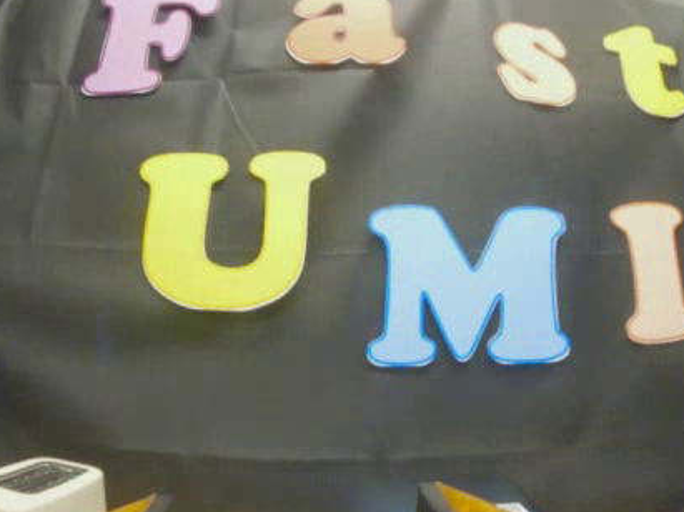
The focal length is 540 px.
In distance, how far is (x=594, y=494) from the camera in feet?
2.661

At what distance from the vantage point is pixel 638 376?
0.882m

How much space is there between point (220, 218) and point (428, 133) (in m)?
0.439

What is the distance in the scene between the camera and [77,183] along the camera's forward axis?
92.2 centimetres

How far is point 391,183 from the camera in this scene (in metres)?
0.972

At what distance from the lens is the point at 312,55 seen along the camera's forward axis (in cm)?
101.8

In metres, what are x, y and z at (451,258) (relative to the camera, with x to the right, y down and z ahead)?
(0.199, 0.005, 0.946)

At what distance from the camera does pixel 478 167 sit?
0.991 m

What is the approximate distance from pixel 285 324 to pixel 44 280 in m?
0.458

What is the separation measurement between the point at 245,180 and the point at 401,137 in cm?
31.4

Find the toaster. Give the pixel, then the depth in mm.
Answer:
(27, 506), 478 mm

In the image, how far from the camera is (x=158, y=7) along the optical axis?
3.410 ft

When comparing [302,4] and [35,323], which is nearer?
[35,323]

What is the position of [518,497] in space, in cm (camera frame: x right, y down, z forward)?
(21.6, 32.1, 54.3)

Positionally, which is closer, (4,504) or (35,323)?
(4,504)

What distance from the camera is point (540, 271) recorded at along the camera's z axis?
37.19 inches

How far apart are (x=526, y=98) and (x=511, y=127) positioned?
0.297 feet
